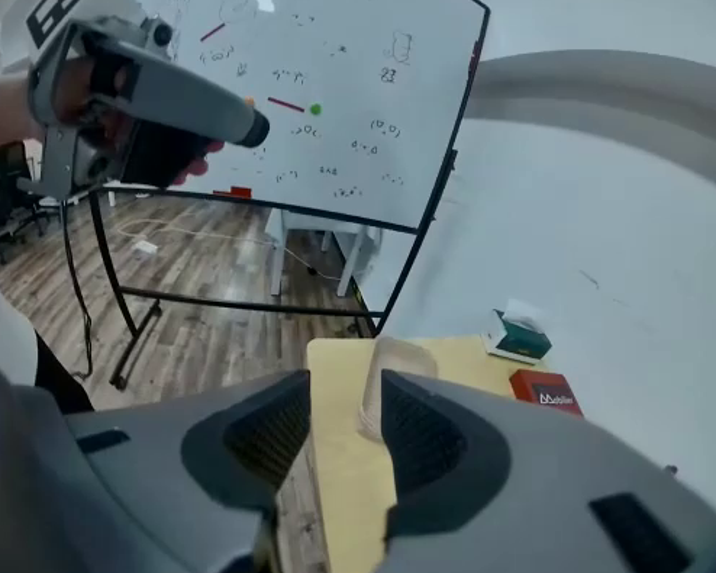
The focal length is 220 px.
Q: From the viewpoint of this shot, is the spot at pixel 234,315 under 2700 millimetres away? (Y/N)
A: Y
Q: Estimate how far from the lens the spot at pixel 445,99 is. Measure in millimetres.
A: It's roughly 516 millimetres from the lens.
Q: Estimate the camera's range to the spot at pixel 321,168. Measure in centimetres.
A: It's about 57.6 centimetres away.
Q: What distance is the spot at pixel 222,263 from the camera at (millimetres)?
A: Looks like 1604 millimetres.
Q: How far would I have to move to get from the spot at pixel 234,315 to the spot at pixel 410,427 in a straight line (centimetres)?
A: About 140.0 centimetres, straight-line.
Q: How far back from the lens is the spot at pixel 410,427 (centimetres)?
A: Its depth is about 8.9 centimetres.
